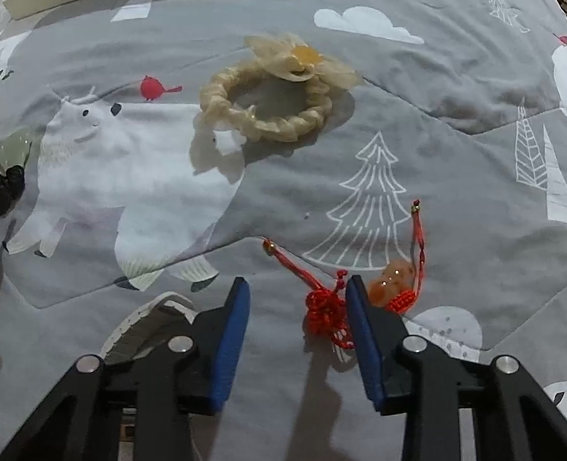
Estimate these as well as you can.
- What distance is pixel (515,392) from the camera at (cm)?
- 5.3cm
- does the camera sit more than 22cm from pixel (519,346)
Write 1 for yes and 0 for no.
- 0
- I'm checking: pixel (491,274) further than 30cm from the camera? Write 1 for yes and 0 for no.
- 0
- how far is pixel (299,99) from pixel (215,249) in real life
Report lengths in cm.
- 9.7cm
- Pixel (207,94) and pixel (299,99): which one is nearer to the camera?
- pixel (207,94)
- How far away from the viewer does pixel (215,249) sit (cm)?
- 15.5cm
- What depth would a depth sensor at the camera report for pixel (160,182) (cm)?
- 16.2cm
